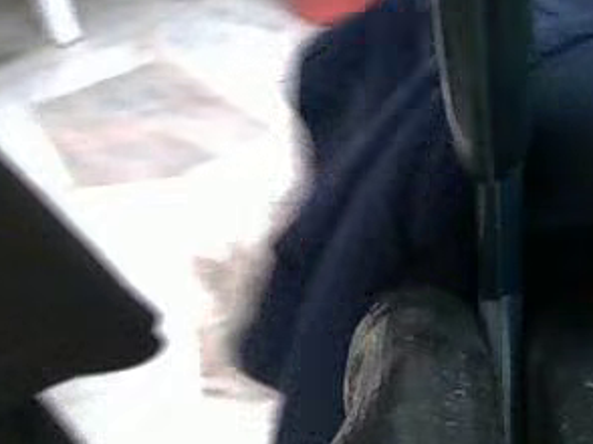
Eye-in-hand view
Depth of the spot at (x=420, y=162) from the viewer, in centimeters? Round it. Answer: About 9 centimeters.
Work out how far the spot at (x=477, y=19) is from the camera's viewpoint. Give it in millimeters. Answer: About 67 millimeters.
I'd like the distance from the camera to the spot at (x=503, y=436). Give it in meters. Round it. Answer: About 0.07 meters.
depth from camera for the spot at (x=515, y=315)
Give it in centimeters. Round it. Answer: About 8 centimeters.
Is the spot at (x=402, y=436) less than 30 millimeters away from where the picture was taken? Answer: No.
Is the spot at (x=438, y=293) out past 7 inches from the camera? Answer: No.
